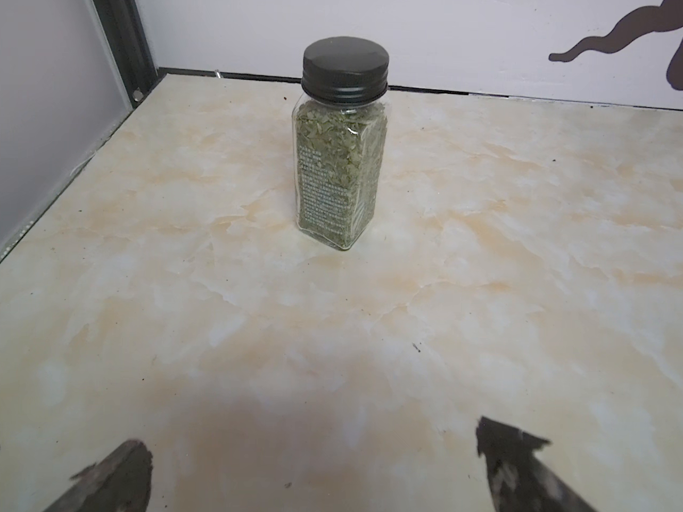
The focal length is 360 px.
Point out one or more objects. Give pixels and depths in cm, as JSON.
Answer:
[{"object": "spice jar", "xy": [341, 141], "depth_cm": 18.0}]

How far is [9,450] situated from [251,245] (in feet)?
0.496

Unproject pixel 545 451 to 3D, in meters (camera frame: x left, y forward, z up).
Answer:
(-0.091, 0.169, -0.083)

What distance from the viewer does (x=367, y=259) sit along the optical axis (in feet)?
0.763

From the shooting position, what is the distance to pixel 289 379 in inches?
7.08

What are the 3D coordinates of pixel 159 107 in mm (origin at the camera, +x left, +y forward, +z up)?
(180, 340, 137)

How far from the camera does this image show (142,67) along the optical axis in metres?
0.393

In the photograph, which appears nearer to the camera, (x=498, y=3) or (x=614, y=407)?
(x=614, y=407)

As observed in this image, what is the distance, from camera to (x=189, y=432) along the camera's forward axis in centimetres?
16.0

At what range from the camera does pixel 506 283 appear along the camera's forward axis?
228mm

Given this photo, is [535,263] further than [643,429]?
Yes

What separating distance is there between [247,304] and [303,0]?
322 mm

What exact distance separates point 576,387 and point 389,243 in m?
0.123

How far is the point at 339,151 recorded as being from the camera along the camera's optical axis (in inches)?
7.26

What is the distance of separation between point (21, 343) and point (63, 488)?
0.083 metres

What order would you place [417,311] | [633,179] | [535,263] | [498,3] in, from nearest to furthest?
[417,311] → [535,263] → [633,179] → [498,3]

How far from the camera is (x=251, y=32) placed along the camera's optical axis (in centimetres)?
39.2

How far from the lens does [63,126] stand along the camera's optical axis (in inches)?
12.60
